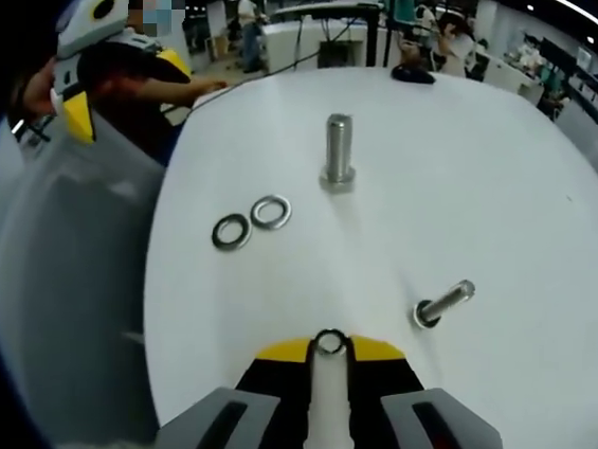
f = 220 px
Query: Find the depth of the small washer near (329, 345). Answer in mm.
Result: 125 mm
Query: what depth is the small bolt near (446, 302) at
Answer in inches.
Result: 3.6 in
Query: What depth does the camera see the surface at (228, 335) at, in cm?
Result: 13.6 cm
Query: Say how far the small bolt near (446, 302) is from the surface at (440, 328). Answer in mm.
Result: 47 mm
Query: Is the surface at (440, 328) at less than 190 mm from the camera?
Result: Yes
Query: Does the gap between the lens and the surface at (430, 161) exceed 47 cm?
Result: No
